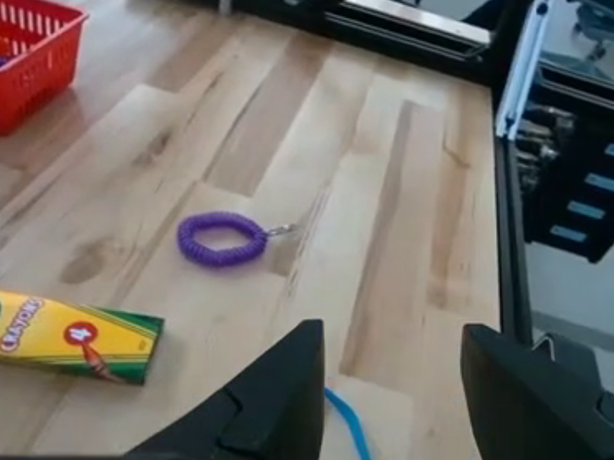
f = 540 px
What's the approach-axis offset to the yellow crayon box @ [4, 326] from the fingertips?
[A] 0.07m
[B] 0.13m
B
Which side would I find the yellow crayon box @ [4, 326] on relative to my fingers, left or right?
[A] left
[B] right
A
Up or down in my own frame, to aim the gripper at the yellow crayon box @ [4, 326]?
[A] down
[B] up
A
